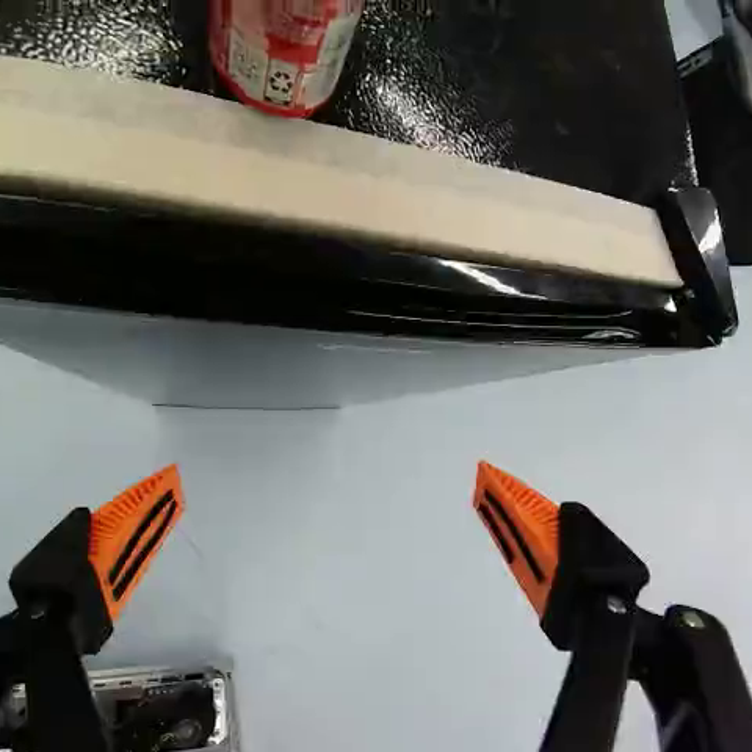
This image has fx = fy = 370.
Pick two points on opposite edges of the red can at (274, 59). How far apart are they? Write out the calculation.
True size ≈ 5.4 cm
Opposite edges: (212, 59), (343, 59)
Apparent size = 343 - 212 = 131 px
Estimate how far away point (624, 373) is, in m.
1.334
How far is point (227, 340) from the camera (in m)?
0.212
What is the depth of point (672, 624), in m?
0.102
